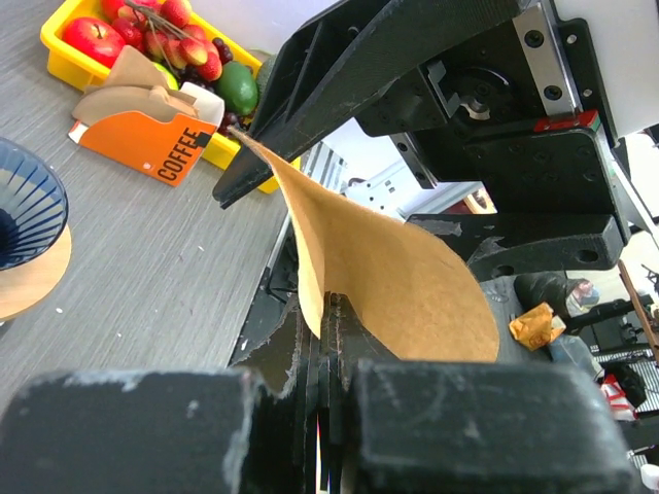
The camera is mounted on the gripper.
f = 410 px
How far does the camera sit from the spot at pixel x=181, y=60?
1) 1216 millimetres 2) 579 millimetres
2
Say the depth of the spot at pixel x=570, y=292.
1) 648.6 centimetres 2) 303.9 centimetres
2
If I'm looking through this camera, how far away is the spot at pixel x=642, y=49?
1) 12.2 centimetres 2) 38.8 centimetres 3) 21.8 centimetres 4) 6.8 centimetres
1
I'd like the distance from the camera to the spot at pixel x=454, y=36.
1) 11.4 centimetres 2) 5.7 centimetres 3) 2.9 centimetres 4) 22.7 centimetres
1
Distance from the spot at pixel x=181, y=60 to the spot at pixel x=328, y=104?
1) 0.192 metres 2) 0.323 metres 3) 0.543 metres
3
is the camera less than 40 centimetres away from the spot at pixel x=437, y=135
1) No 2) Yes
2
